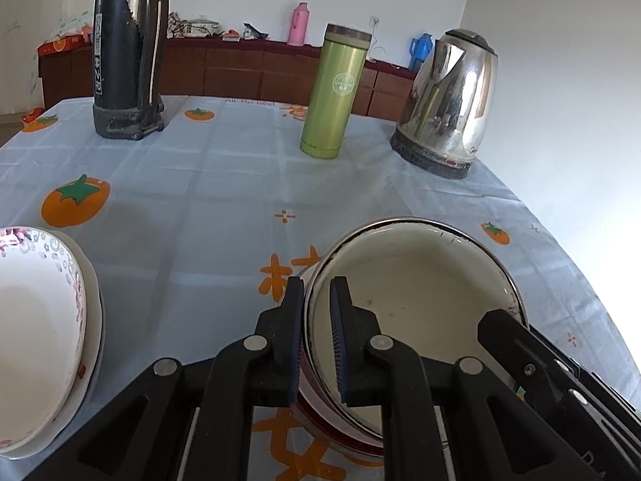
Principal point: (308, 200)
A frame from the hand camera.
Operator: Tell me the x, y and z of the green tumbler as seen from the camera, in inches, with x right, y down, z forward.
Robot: [1.5, -7.7, 13.0]
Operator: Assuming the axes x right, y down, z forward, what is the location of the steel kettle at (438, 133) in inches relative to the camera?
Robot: [8.1, -4.9, 17.3]
